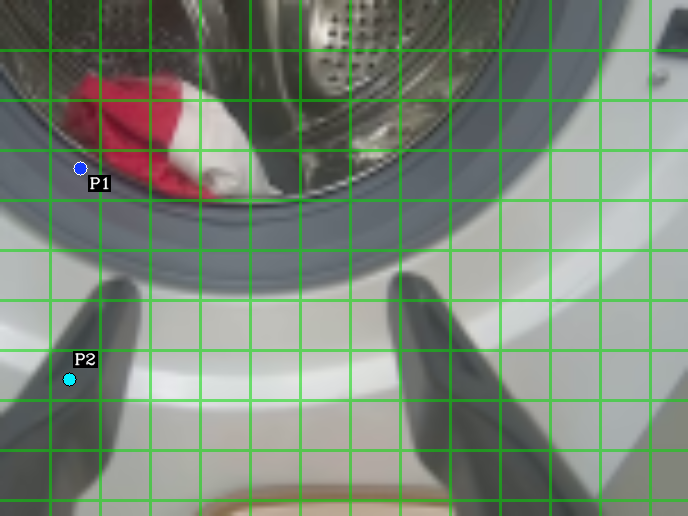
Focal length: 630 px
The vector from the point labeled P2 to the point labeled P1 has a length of 12 inches.
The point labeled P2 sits 3 inches from the camera.
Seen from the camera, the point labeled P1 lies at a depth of 14 inches.
